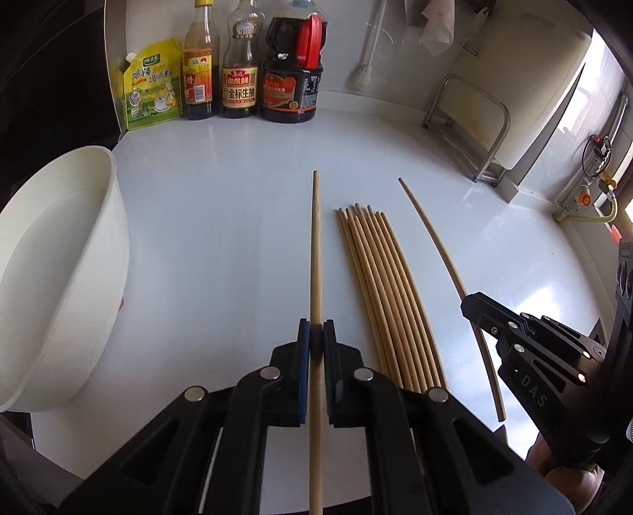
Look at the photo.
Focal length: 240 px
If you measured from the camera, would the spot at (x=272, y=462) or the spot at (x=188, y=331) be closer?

The spot at (x=272, y=462).

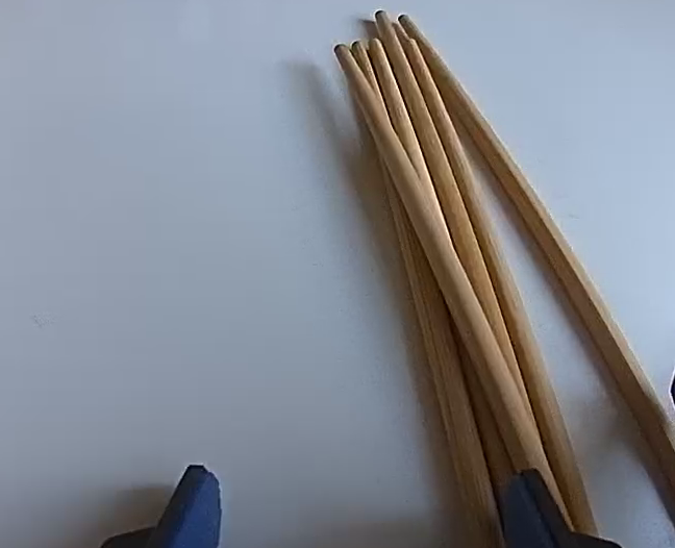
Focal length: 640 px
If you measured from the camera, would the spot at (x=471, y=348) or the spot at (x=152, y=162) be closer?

The spot at (x=471, y=348).

